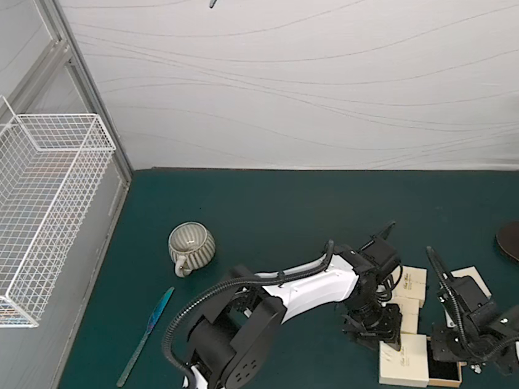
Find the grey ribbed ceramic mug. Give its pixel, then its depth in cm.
(191, 242), 107.4 cm
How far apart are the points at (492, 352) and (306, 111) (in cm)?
73.4
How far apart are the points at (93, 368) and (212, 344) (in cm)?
49.5
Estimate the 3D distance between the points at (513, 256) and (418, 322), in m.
0.303
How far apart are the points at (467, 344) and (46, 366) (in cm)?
80.5
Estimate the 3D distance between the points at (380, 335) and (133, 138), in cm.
82.0
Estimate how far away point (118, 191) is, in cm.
122.5
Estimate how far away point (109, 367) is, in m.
0.885
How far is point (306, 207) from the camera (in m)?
1.185
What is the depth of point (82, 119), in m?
0.776
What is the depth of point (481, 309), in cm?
68.4
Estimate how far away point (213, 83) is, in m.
1.058
